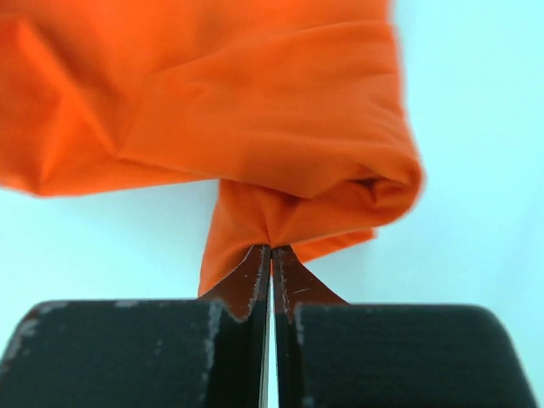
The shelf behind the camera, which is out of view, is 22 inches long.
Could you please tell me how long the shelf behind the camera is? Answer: The shelf behind the camera is 22 inches long.
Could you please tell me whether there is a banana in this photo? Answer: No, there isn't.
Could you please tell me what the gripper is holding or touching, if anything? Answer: A piece of orange fabric
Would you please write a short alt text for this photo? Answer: A dark two-fingered gripper meets a folded piece of orange cloth on a pale surface.
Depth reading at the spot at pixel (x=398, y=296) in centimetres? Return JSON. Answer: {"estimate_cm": 22.6}
